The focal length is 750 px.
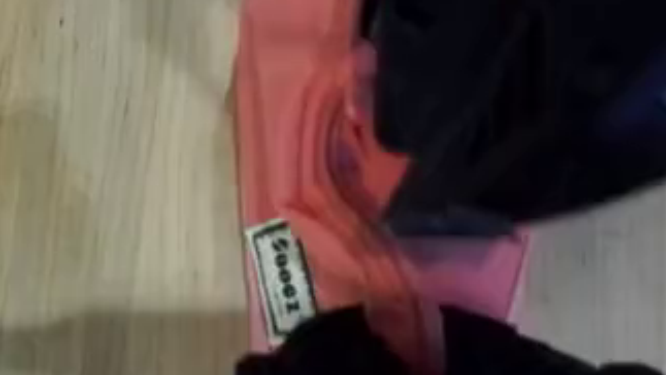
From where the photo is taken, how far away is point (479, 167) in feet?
0.406

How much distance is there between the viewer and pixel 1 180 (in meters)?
0.261

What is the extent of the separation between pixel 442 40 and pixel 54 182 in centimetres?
17.2

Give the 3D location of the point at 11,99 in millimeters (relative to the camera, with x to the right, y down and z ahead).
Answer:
(-119, -33, 270)

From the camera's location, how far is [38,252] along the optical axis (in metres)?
0.256

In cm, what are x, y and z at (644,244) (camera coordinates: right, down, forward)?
(10.7, 2.1, 28.1)

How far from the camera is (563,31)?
0.333 feet

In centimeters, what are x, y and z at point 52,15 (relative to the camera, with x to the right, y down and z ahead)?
(-10.6, -6.5, 28.0)

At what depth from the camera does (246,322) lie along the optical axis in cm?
25.7

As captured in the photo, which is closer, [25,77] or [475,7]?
[475,7]

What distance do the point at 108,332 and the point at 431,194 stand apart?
6.13 inches

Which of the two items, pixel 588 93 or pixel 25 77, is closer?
pixel 588 93

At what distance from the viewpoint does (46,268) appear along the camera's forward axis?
254mm

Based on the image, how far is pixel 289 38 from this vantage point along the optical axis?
20.9cm

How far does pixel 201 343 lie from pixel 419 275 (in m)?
0.102

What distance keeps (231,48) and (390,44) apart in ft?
0.457

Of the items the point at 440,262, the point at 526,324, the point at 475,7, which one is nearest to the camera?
the point at 475,7

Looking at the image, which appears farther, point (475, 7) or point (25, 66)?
point (25, 66)

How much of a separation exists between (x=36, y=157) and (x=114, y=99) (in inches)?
1.41

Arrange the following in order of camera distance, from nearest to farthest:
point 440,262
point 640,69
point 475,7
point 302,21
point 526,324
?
point 640,69 < point 475,7 < point 440,262 < point 302,21 < point 526,324

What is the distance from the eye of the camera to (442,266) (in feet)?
0.608

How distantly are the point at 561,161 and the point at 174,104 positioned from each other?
189 mm

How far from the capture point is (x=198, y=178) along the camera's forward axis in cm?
26.9
